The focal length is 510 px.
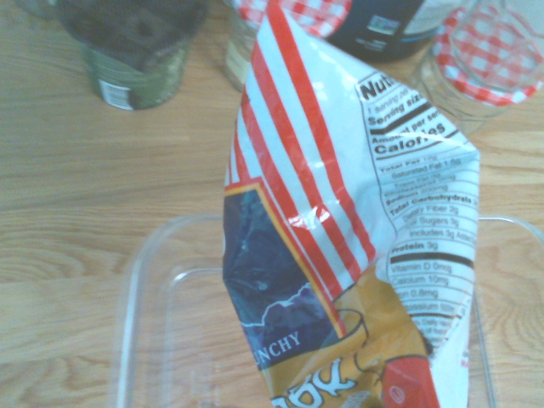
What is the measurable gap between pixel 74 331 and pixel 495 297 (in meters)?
0.306

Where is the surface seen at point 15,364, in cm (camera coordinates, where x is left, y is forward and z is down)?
(15.7, 31.8, 10.1)

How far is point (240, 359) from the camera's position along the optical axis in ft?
1.132

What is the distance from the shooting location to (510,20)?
13.45 inches

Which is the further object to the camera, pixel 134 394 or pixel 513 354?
pixel 513 354

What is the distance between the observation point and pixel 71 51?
399 mm

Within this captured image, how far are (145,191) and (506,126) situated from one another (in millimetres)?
316

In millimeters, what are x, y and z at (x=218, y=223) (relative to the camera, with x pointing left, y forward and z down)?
(40, 376, 17)

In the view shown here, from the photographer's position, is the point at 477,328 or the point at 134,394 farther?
the point at 477,328

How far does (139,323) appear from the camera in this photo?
34.0cm

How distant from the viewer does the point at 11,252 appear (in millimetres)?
339

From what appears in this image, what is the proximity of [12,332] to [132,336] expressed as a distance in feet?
0.237

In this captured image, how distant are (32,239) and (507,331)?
347 mm

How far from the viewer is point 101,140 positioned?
0.379m

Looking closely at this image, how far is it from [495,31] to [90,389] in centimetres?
34.7

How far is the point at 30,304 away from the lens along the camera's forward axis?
0.331 metres

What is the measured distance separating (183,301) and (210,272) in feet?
0.088

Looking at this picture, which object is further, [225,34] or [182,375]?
[225,34]

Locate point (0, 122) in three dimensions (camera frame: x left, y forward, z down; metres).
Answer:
(0.193, 0.368, -0.054)

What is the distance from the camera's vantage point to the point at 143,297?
1.133 ft

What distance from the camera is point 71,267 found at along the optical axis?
34.2 cm
